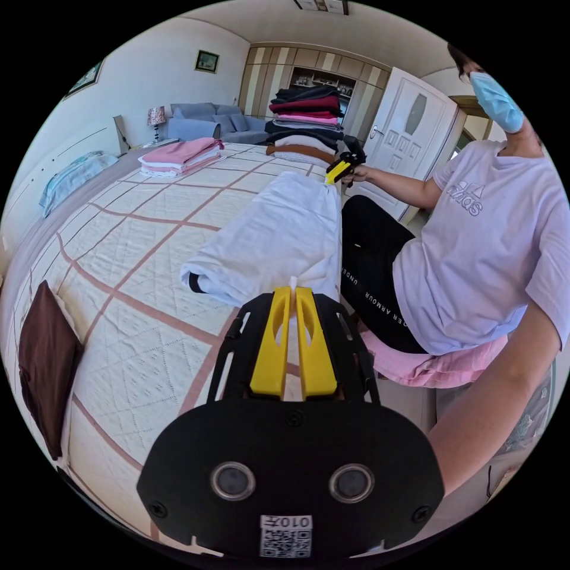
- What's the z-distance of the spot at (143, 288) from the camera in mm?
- 209 mm
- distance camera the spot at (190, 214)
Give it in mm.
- 333 mm
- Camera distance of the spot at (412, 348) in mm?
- 411 mm
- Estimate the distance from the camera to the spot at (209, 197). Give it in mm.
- 386 mm
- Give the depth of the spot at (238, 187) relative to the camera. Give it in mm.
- 444 mm
